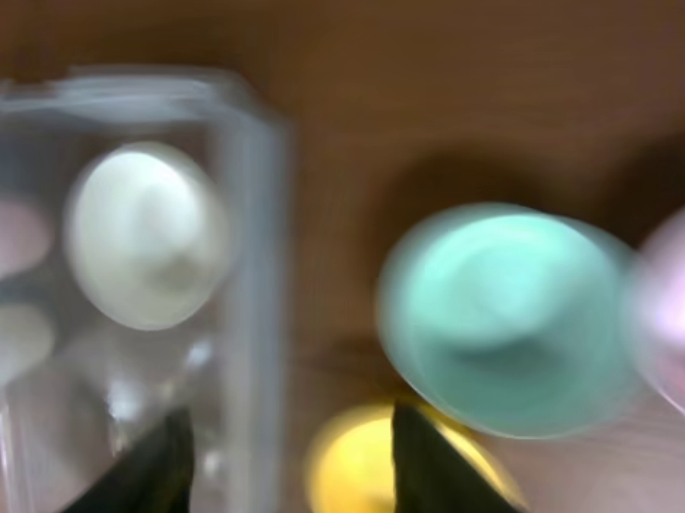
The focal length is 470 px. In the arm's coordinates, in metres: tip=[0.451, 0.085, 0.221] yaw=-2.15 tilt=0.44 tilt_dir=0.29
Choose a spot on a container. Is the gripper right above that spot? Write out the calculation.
Container: pixel (120, 373)
Spot straight below the gripper: (402, 263)
Offset right in the picture ~ -0.237 m
Offset up in the picture ~ -0.114 m
Picture right, in the arm's axes = (cos(yaw), sin(yaw)) = (cos(-2.15), sin(-2.15)) = (-0.547, -0.837)
Picture up, in the arm's axes = (-sin(yaw), cos(yaw)) = (0.837, -0.547)
Move = offset right * picture right + offset up * picture up = -0.237 * (-0.547, -0.837) + (-0.114) * (0.837, -0.547) = (0.034, 0.261) m
Goal = tip + move = (0.451, 0.085) + (0.034, 0.261) = (0.485, 0.346) m
Distance to move = sqrt(0.034**2 + 0.261**2) = 0.263 m
Lined up (within 0.02 m)? 0.263 >= 0.02, so no
